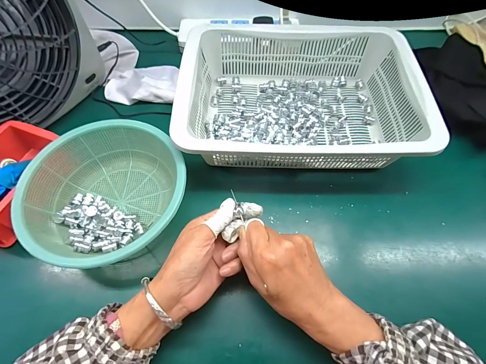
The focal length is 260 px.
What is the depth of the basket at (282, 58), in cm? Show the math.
Endpoints: (169, 134), (450, 135)
Physical span: about 42.3 cm
Span in pixels = sqrt((450 - 169)^2 + (135 - 134)^2) = 281 px
Distance from the camera = focal length * physical span / span in pixels = 260 * 42.3 / 281 = 39.1 cm
